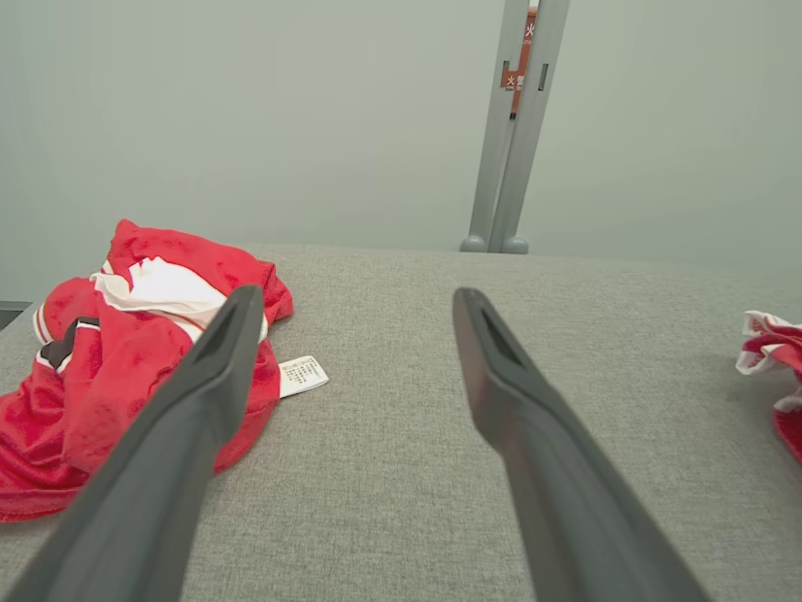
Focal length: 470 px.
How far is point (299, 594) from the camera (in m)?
0.188
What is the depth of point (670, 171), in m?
0.688
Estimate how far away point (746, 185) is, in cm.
69.1
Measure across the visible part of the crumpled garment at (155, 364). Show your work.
Real span ≈ 20.5 cm
Edge pixels: (11, 522), (254, 257)
Apparent span = √((254 - 11)² + (522 - 257)²) = 360 px
